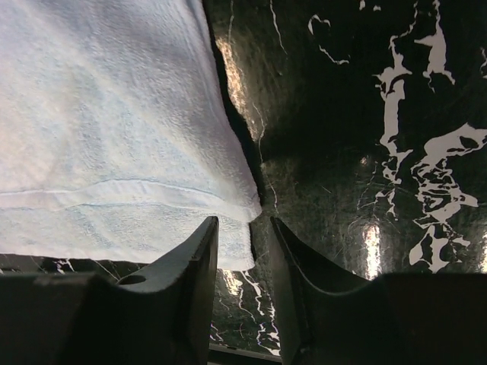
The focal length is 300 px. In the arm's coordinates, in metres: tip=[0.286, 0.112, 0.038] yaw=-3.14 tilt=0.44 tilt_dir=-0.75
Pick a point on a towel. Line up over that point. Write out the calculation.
Towel: pixel (120, 150)
Going straight down, the gripper lands at: (258, 196)
Offset right in the picture ≈ -0.089 m
Offset up in the picture ≈ 0.016 m
Picture right, in the arm's axes = (cos(yaw), sin(yaw)) = (cos(-3.14), sin(-3.14)) = (-1.000, -0.002)
Picture up, in the arm's axes = (-sin(yaw), cos(yaw)) = (0.002, -1.000)
Move = offset right × picture right + offset up × picture up = -0.089 × (-1.000, -0.002) + 0.016 × (0.002, -1.000) = (0.089, -0.016) m
Goal = tip + move = (0.286, 0.112) + (0.089, -0.016) = (0.375, 0.096) m
Length of the move = √(0.089² + (-0.016)²) = 0.090 m
Lined up before the move (within 0.02 m)? 0.090 ≥ 0.02, so no
